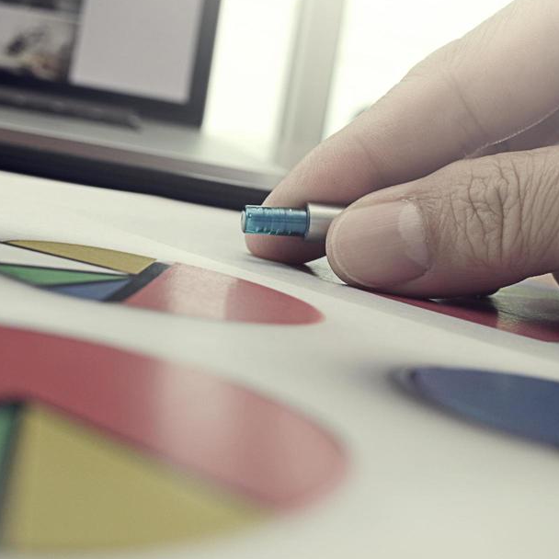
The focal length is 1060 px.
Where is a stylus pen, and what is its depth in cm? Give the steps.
Location: (290, 220)
Endpoints: (239, 221), (340, 212)
Size in pixels = √((340 − 239)² + (221 − 212)²) = 101 px
Actual size ≈ 2.1 cm
Depth = focal length × actual size / size in pixels = 1060 × 2.1 / 101 = 22.0 cm
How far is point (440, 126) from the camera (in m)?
0.245
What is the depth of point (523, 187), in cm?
19.9
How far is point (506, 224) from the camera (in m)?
0.199
